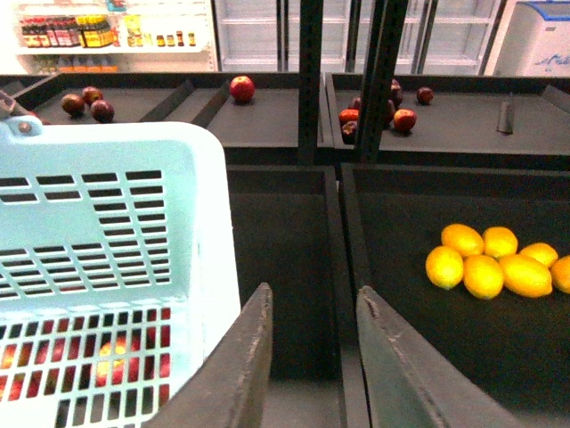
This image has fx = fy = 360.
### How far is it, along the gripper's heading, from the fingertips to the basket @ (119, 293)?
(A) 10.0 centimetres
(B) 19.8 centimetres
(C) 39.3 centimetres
(B)

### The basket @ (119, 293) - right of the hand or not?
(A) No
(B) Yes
(A)

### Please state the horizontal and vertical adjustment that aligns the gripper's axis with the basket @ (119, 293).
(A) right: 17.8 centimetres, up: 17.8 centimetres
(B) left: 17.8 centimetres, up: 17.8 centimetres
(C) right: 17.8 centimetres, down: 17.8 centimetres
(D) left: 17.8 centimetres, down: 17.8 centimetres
(D)

